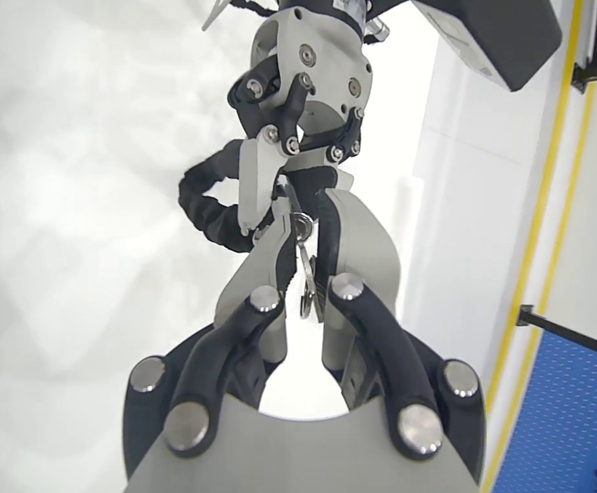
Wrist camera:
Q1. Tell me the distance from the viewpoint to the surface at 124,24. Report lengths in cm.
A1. I'd estimate 34.1 cm.

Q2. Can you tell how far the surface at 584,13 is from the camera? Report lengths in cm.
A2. 149.4 cm.

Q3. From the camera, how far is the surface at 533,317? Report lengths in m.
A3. 1.860 m or so.

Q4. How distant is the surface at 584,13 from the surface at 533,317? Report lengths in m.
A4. Around 1.875 m.

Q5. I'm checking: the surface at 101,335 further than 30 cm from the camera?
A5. yes

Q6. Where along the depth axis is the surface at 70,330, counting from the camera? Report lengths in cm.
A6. Somewhere near 40.3 cm.

